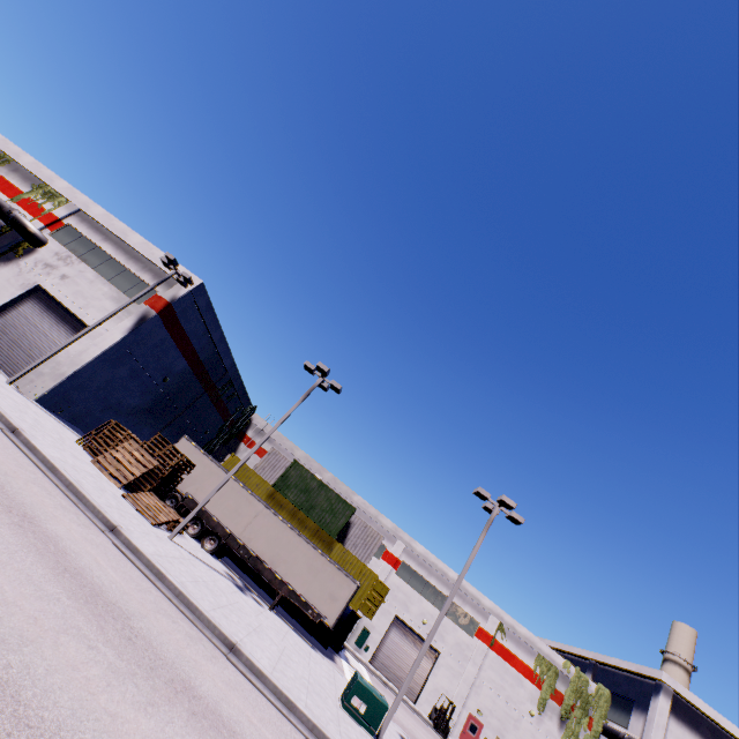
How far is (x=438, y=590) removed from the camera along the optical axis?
3650 centimetres

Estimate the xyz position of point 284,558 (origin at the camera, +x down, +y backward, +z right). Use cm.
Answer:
(1163, -2277, -523)

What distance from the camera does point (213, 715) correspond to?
6855 millimetres

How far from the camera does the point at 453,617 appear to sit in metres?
35.6

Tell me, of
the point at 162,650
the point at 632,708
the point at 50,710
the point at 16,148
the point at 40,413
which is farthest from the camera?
the point at 632,708

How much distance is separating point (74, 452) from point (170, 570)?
26.9ft

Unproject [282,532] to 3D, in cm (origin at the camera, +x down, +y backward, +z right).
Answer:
(1036, -2342, -553)

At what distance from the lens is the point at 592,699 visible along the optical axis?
1323 inches

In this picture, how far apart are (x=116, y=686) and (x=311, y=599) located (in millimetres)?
18630

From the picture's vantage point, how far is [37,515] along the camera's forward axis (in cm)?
850

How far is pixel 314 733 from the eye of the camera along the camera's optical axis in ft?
31.2

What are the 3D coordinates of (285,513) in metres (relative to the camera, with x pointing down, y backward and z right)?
(11.02, -28.31, -6.41)

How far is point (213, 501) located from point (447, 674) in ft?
89.3

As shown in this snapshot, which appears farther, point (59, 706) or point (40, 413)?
point (40, 413)

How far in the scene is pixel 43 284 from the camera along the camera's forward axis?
2262 cm

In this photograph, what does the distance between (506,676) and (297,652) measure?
29.2m

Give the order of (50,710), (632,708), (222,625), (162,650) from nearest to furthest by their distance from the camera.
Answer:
(50,710), (162,650), (222,625), (632,708)

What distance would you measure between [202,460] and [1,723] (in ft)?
74.6

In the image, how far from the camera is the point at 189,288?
23.4m

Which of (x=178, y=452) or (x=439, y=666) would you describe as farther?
(x=439, y=666)

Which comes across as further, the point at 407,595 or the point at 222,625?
the point at 407,595

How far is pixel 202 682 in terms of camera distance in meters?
7.61

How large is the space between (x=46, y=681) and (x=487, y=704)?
1597 inches
